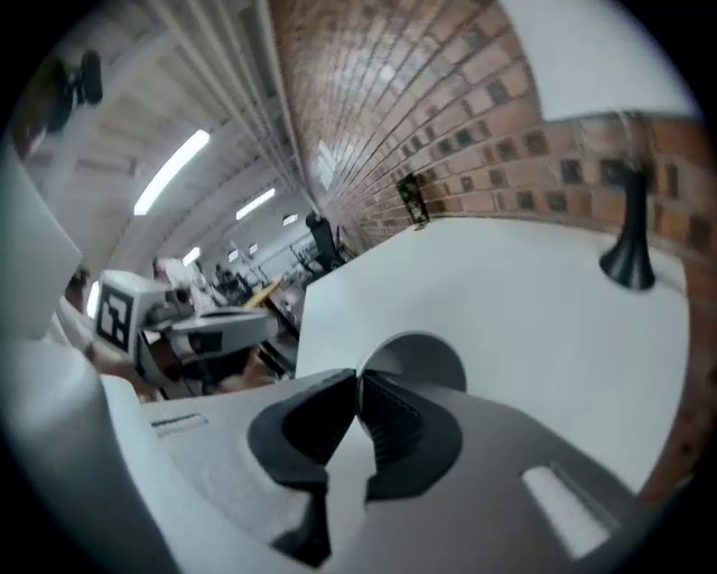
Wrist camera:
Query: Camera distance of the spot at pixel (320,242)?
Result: 1991 millimetres
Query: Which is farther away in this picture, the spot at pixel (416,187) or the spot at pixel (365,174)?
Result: the spot at pixel (365,174)
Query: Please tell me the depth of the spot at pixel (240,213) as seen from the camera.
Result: 3630 millimetres
